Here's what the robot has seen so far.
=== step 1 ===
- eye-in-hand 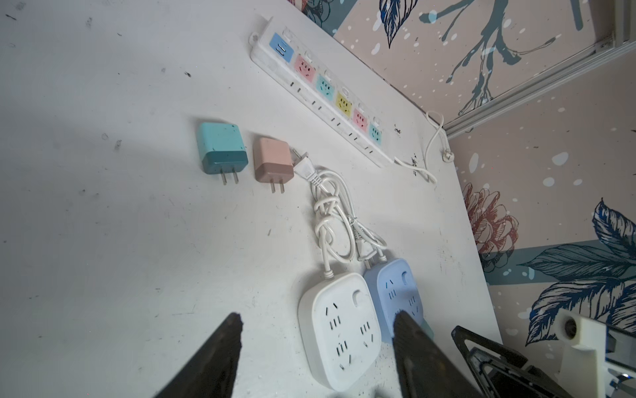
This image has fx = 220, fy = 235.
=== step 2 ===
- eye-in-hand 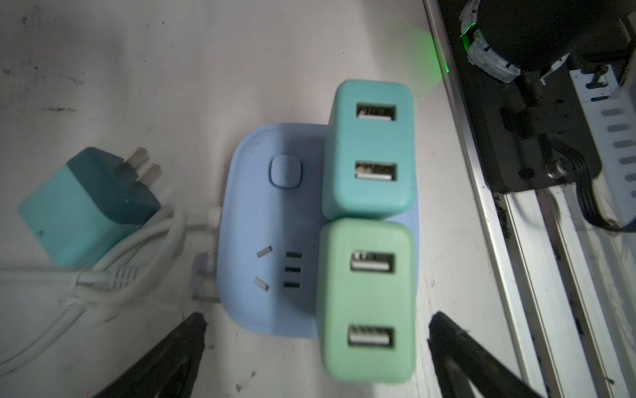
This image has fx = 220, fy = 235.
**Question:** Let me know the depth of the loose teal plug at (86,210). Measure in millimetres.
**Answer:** 111

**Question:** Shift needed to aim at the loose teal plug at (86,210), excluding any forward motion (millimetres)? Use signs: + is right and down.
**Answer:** -113, -31

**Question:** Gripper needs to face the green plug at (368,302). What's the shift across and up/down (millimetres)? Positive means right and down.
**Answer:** 15, -34

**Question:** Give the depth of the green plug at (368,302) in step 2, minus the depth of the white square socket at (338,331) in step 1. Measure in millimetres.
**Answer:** -184

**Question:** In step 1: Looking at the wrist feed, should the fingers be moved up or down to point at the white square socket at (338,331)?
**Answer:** down

